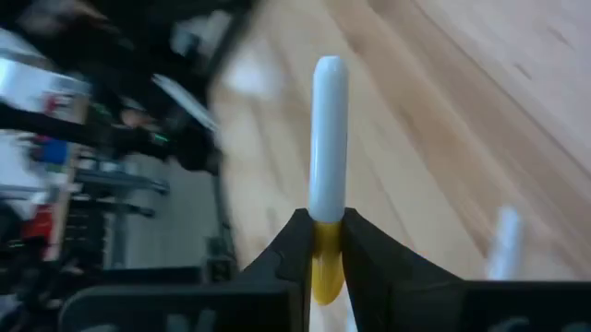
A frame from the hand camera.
(1) How much does the yellow-capped marker measure along its longest side (meters)?
Solution: 0.080 meters.
(2) width of the yellow-capped marker (meters)?
Solution: 0.011 meters.
